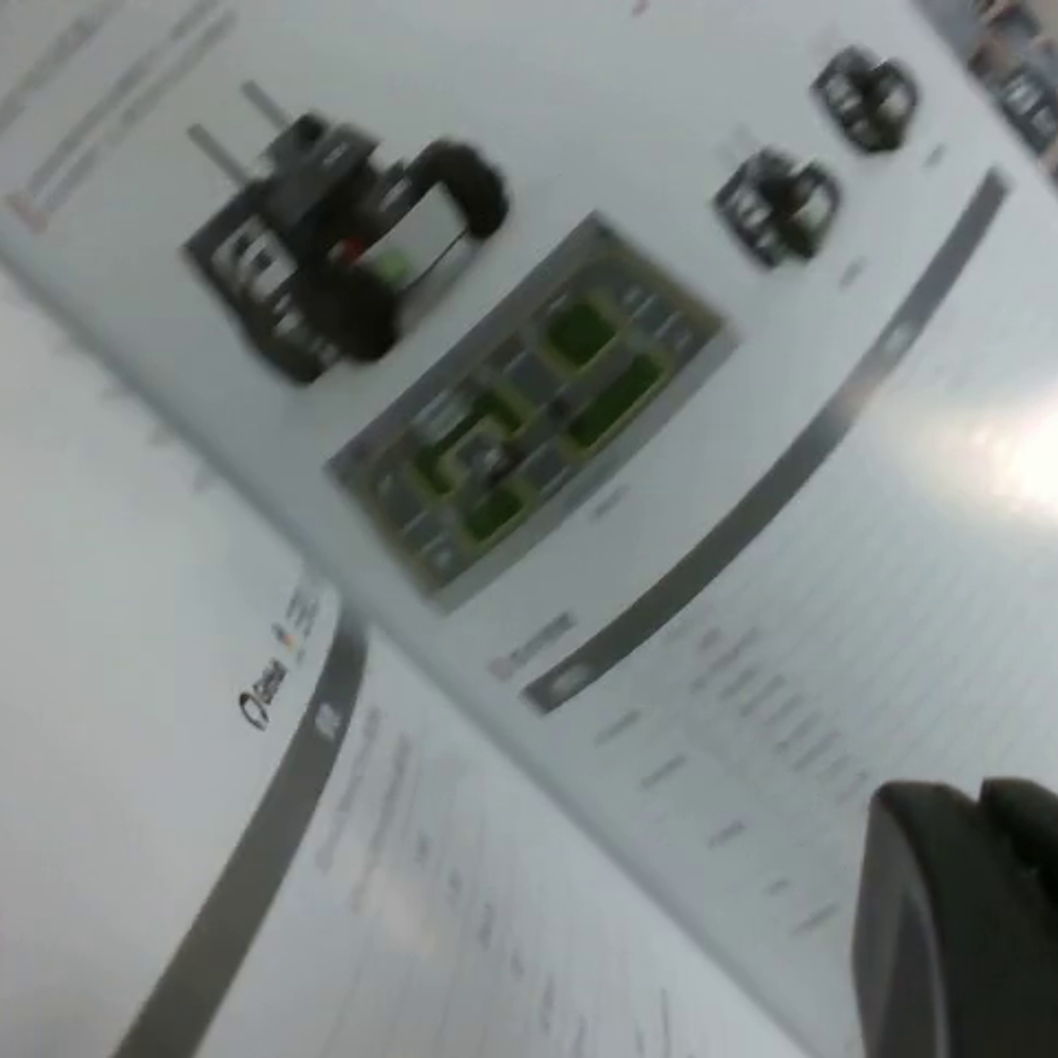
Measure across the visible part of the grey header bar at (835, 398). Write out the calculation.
True size: about 15.7 cm
Edges: (553, 711), (991, 225)
Size in pixels = sqrt((991 - 553)^2 + (711 - 225)^2) = 654 px
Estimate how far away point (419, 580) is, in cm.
28.7
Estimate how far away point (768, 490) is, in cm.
28.8
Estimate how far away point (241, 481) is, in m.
0.28
